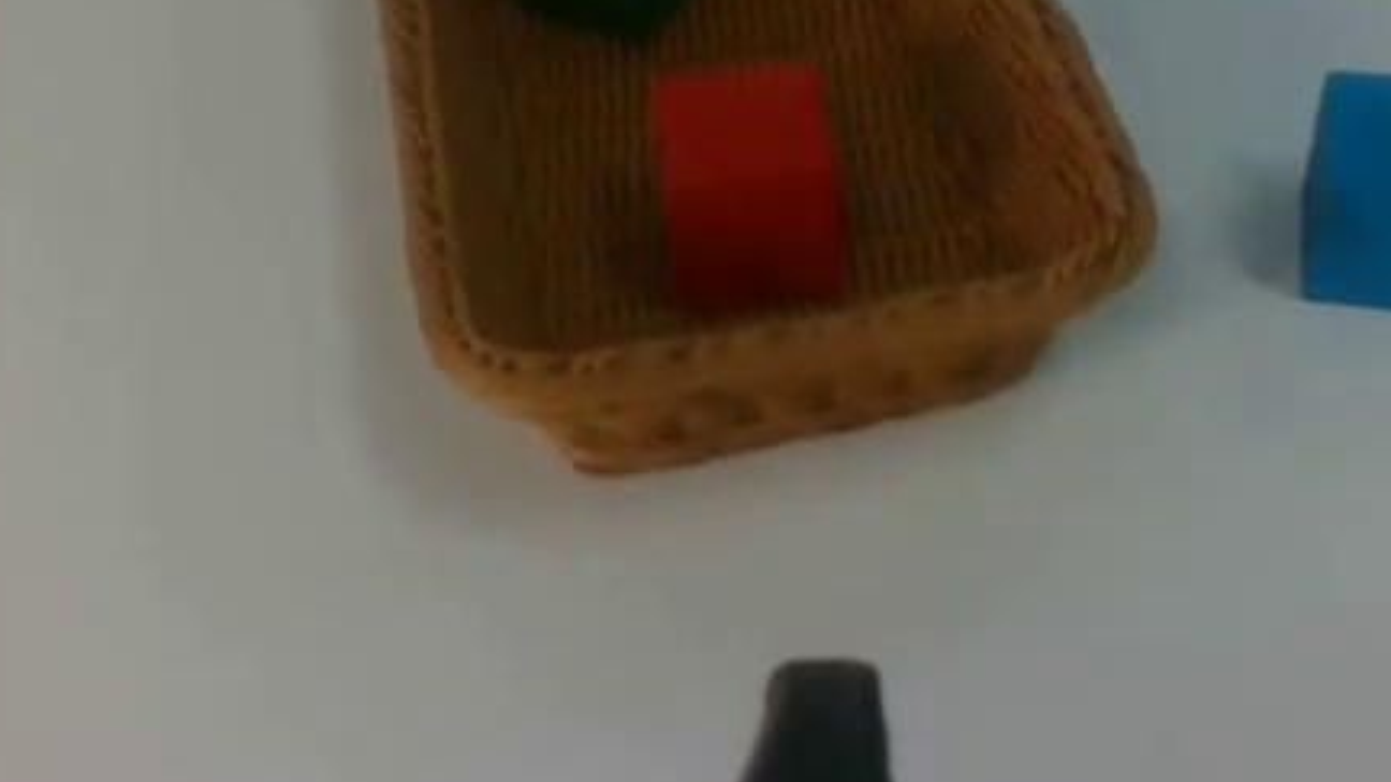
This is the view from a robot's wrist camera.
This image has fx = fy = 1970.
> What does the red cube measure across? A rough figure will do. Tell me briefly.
Somewhere near 2 inches.
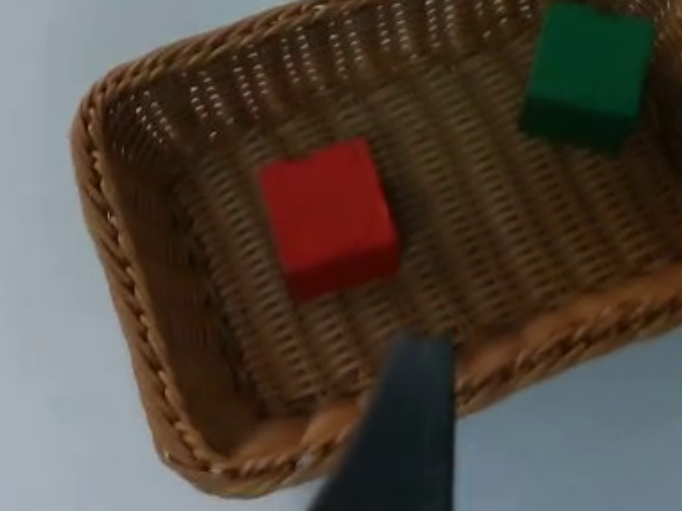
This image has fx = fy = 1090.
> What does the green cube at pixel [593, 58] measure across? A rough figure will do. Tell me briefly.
Somewhere near 2 inches.
